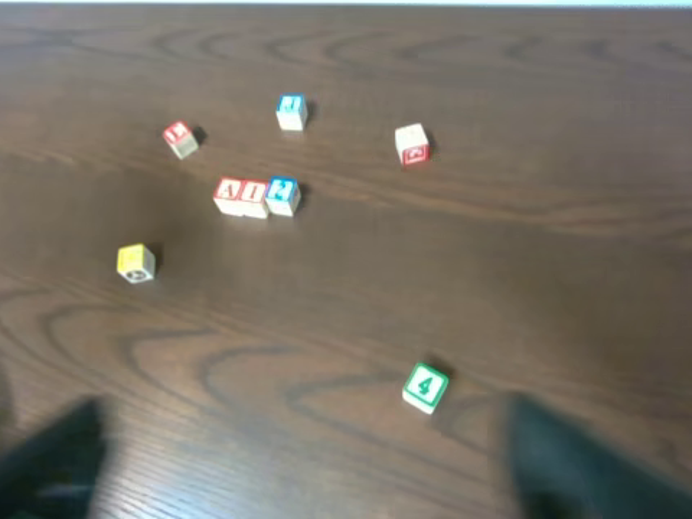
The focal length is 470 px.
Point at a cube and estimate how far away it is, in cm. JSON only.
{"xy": [426, 384], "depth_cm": 39.8}
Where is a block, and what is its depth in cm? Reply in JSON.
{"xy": [134, 257], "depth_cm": 51.7}
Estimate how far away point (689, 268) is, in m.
0.43
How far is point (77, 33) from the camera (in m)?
0.80
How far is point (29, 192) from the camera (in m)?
0.64
